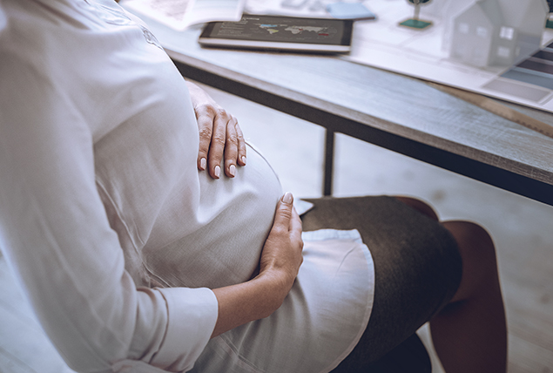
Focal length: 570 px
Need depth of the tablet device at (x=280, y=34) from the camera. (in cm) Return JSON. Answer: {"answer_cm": 90.6}
